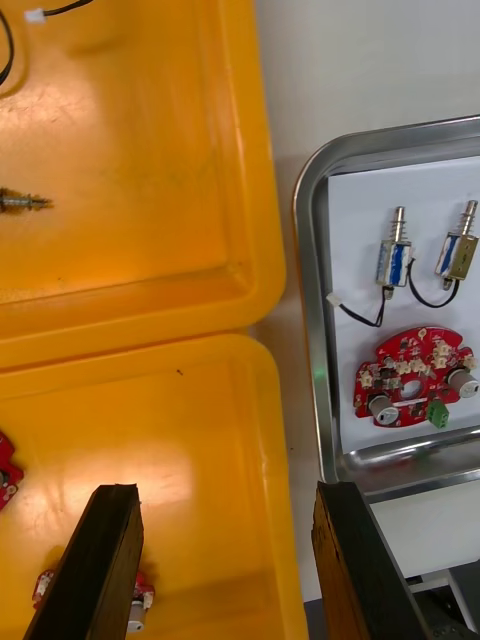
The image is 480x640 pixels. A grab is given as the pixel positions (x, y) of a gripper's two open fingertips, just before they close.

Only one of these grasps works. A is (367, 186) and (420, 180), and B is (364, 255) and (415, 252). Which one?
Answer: B

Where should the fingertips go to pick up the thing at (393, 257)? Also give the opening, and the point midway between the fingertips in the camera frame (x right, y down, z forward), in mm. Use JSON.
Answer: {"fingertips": [[365, 250], [416, 256]], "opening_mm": 38, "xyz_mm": [109, -38, 266]}

